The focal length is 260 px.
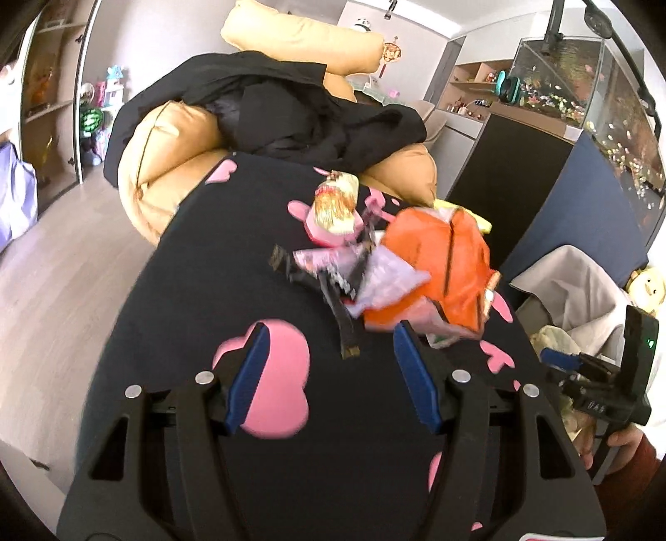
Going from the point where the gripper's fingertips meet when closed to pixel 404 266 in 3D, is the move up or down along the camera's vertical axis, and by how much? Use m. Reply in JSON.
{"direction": "up", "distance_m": 0.034}

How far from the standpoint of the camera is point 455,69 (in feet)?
7.889

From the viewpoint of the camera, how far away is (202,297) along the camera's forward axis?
0.182 m

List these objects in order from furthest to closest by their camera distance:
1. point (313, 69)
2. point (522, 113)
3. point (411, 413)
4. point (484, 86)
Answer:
point (484, 86), point (313, 69), point (522, 113), point (411, 413)

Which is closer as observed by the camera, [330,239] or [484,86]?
[330,239]

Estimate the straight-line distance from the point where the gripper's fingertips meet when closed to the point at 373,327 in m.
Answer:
0.098

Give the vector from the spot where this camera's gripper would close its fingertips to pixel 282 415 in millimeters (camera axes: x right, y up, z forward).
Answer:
(-31, -60, 10)

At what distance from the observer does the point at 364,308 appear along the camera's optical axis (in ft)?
0.733

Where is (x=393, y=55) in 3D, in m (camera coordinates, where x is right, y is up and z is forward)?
(1.021, 3.400, 2.989)

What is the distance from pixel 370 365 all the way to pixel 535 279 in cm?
61.7

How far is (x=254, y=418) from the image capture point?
0.132 meters

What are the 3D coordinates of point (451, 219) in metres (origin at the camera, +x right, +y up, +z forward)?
(0.130, 0.050, 0.250)

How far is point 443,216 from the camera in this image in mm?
256

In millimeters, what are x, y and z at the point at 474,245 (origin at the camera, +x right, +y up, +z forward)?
(138, 20, 217)

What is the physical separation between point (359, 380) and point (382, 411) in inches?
1.20

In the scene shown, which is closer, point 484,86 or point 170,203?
point 170,203

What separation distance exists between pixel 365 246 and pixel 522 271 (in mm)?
556

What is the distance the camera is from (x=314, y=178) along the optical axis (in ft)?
1.390

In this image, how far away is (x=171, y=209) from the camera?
36.0cm

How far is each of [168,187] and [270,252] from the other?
0.282 metres

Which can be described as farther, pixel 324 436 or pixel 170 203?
pixel 170 203

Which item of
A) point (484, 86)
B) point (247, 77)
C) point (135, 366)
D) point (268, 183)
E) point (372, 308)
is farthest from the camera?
point (484, 86)

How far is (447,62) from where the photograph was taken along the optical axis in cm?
267.1

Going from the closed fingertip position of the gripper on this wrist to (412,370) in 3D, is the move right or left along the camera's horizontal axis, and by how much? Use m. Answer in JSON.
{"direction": "right", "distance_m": 0.031}

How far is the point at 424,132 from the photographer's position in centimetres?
56.9

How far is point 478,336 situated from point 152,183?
0.528 metres

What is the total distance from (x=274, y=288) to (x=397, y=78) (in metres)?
4.449
